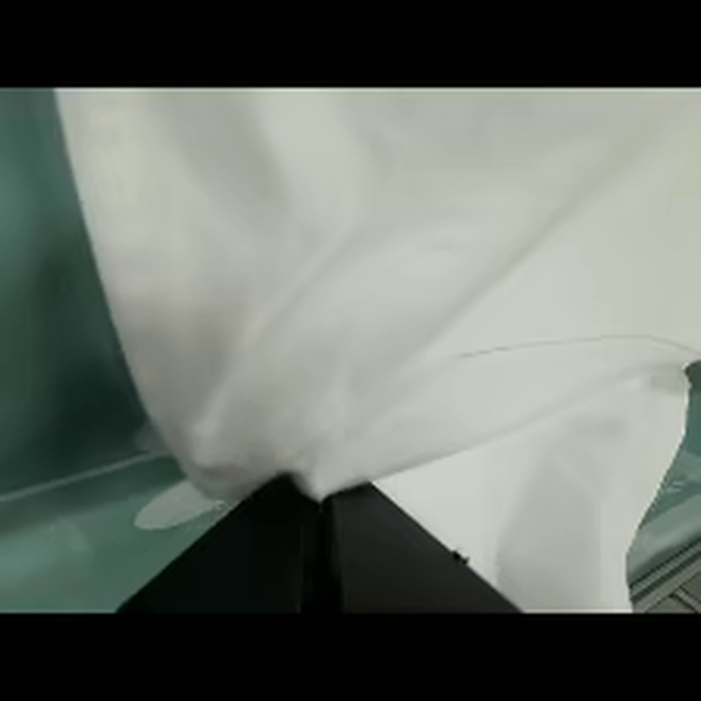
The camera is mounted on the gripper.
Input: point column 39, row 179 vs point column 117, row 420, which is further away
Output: point column 117, row 420
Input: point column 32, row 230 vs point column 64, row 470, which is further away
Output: point column 64, row 470
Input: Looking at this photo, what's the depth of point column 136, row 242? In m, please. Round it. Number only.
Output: 0.12
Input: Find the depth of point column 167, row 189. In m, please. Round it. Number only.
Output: 0.12
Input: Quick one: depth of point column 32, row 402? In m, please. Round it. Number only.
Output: 0.12
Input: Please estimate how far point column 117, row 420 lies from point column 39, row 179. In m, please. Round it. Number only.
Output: 0.05
